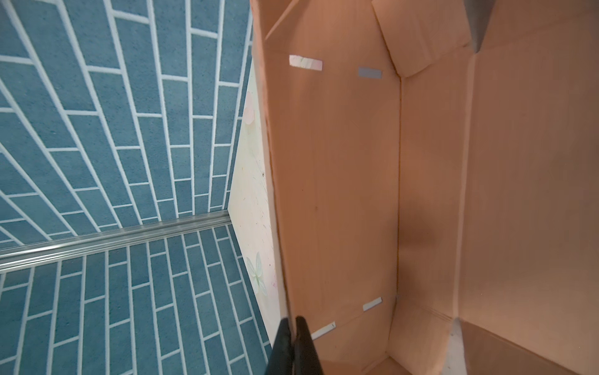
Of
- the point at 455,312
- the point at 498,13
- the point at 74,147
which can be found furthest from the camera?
the point at 74,147

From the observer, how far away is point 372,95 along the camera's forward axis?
0.428 ft

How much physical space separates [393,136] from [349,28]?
0.067m

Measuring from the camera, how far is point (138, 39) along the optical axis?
27.1 centimetres

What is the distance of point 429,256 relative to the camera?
137 mm

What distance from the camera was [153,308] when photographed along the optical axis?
0.479m

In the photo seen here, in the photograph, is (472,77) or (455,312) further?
(455,312)

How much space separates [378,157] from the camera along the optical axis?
5.47 inches

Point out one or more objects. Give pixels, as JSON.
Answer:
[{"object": "box", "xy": [337, 194]}]

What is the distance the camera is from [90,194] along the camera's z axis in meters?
0.415

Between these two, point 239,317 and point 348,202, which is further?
point 239,317

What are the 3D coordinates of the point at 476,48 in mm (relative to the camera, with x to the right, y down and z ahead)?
(92, -72, 105)

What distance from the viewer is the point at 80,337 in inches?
16.31

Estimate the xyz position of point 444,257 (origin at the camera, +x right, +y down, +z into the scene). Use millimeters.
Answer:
(95, 31, 130)

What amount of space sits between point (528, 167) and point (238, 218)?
0.502 meters

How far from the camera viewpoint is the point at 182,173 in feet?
1.552

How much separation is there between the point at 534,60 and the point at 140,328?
639 mm

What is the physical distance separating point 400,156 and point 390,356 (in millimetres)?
139
